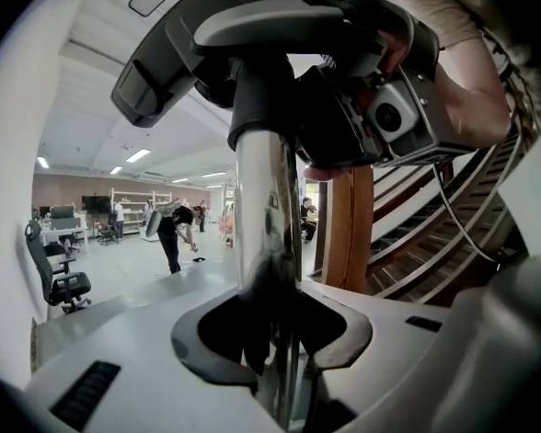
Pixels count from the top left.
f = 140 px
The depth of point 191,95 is 1508 millimeters.
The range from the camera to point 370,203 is 459 millimeters.
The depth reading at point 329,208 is 528 millimeters.
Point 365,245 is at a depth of 471 millimeters.
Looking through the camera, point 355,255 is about 485 millimeters away.
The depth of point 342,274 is 502 millimeters.
